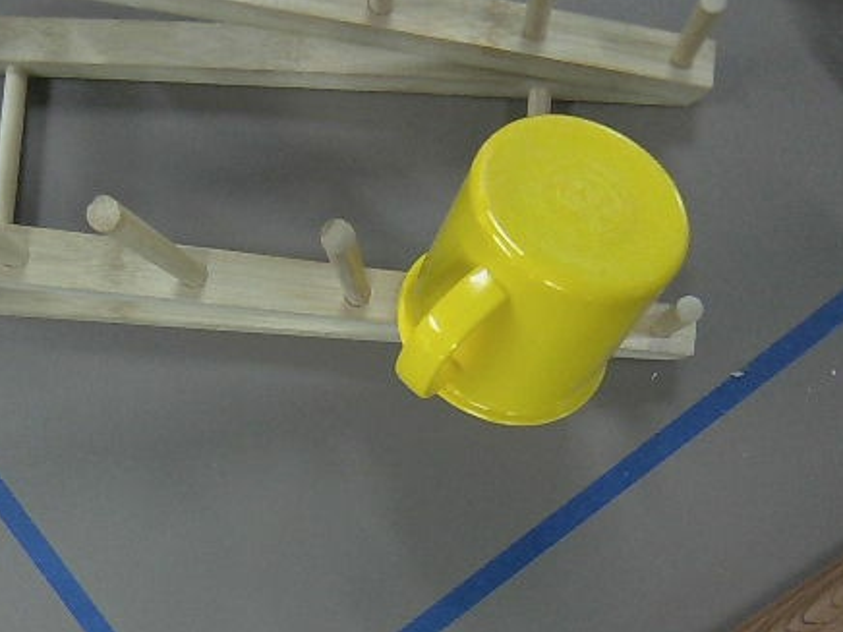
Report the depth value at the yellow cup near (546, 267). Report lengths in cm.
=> 24.1 centimetres
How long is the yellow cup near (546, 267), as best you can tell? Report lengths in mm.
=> 94 millimetres
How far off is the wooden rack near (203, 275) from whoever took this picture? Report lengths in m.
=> 0.299 metres
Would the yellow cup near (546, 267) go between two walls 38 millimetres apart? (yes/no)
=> No
